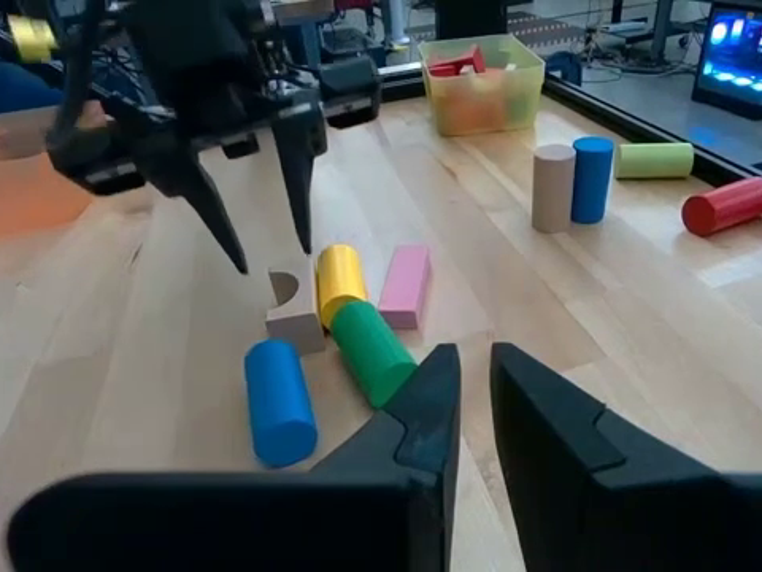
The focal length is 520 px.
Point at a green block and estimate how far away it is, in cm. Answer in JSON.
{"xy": [378, 358], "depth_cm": 26.4}
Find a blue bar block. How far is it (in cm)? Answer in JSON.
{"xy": [283, 423], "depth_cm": 23.6}
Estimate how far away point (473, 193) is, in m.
0.470
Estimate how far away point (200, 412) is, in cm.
28.3
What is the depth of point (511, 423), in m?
0.089
